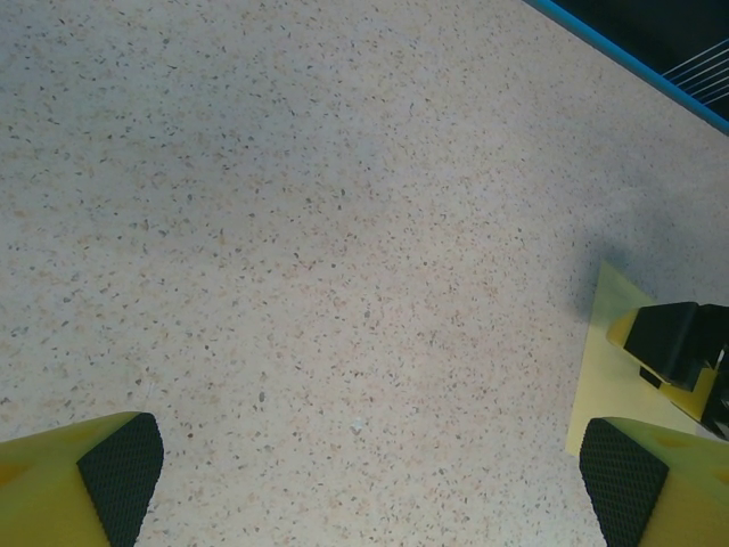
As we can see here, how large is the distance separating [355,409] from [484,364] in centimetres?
11.4

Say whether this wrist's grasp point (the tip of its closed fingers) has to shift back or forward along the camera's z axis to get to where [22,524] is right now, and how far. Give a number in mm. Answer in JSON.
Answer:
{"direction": "back", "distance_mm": 34}

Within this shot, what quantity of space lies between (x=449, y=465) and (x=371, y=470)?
0.061 meters

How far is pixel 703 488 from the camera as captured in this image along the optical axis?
62mm

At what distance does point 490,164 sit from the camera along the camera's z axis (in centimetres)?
37.9

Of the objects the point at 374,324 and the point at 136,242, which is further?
the point at 374,324

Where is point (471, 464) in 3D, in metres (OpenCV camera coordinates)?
(0.075, 0.135, 0.312)

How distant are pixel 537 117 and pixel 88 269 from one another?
0.396 m

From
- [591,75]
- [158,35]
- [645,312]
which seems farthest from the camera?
[591,75]

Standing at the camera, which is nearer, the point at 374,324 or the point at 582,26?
the point at 374,324

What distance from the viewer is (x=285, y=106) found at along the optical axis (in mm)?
292

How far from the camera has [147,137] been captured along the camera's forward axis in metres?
0.245

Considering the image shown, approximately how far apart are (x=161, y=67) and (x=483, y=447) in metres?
0.326

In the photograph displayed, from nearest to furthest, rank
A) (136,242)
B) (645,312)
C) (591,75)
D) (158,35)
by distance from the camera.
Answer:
(136,242) → (158,35) → (645,312) → (591,75)

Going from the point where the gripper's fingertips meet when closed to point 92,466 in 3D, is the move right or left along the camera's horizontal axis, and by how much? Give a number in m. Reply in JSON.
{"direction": "left", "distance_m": 0.046}

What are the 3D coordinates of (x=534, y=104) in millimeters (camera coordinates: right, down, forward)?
(165, -163, 427)

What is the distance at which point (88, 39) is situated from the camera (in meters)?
0.239

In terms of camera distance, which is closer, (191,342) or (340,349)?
(191,342)

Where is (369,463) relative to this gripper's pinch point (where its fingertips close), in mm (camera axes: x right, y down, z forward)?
(2, 84, 181)

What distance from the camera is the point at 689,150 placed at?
57.6 centimetres

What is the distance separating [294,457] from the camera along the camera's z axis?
253 mm

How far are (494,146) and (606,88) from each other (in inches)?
8.71

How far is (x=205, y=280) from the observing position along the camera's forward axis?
0.810 ft

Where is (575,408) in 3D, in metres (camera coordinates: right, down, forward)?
(0.180, 0.116, 0.376)

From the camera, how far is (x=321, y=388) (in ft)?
0.881

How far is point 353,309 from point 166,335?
0.370 ft

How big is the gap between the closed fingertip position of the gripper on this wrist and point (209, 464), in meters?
0.173
